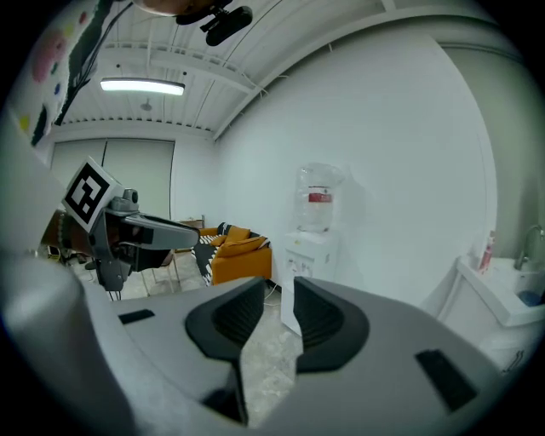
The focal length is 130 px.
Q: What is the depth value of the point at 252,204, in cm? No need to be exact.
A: It's about 177 centimetres away.
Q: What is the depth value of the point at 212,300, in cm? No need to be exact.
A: It's about 7 centimetres away.
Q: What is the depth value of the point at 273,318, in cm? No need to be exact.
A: It's about 103 centimetres away.
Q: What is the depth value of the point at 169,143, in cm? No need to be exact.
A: It's about 240 centimetres away.
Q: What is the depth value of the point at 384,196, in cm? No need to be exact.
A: It's about 66 centimetres away.
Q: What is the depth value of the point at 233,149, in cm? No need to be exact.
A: It's about 224 centimetres away.
